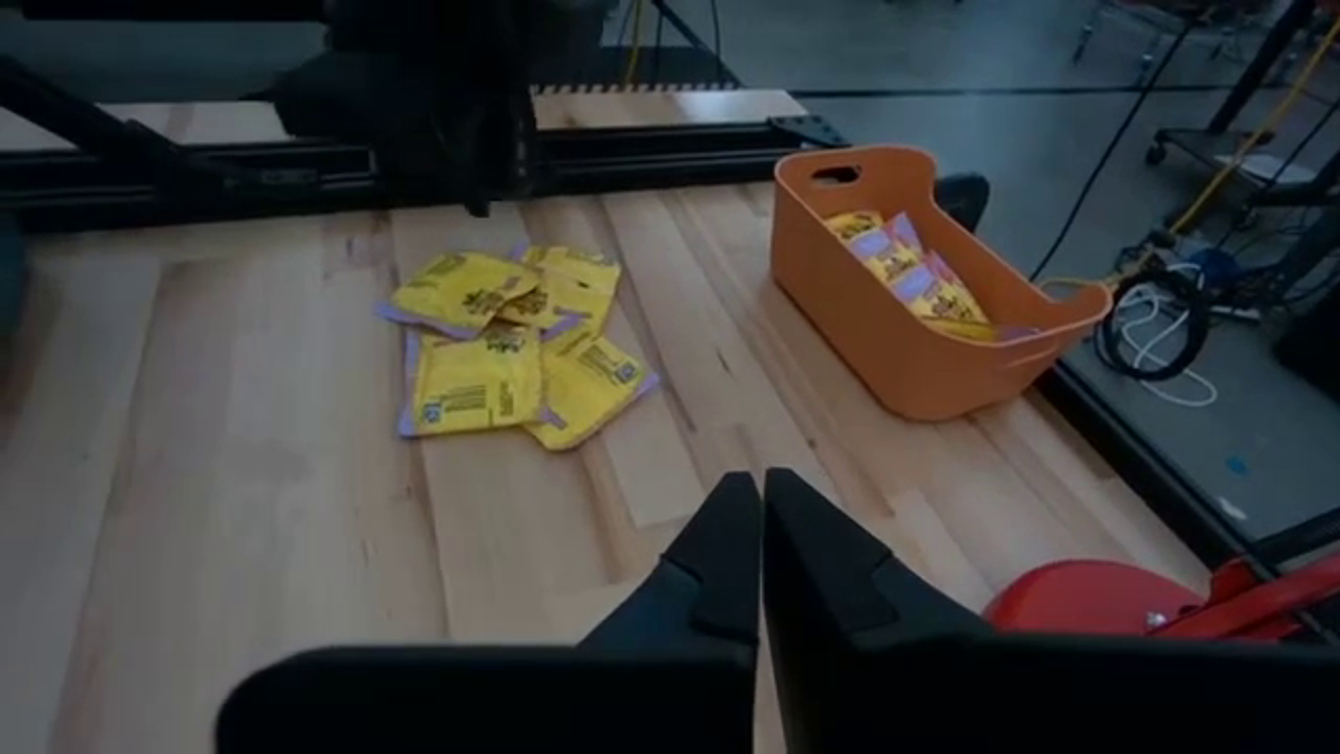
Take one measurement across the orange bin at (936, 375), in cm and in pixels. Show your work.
Physical size ≈ 19.8 cm
Edges: (777, 182), (1034, 377)
Size in pixels = √((1034 − 777)² + (377 − 182)²) = 323 px
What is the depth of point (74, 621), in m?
0.27
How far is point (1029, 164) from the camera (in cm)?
274.1
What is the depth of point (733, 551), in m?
0.07
